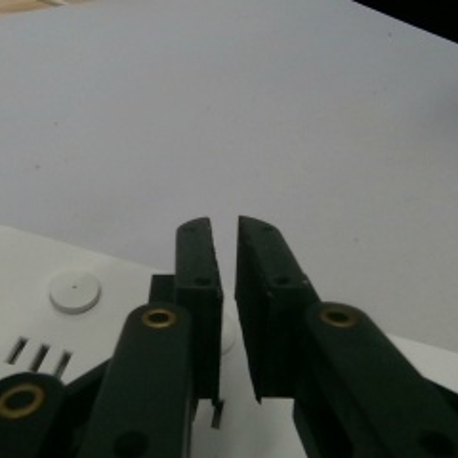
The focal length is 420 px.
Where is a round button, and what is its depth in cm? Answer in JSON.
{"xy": [75, 289], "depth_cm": 12.1}
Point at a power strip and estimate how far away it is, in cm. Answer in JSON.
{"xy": [16, 302], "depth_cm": 11.7}
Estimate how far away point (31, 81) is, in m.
0.254
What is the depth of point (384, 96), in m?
0.304
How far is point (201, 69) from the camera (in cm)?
29.4
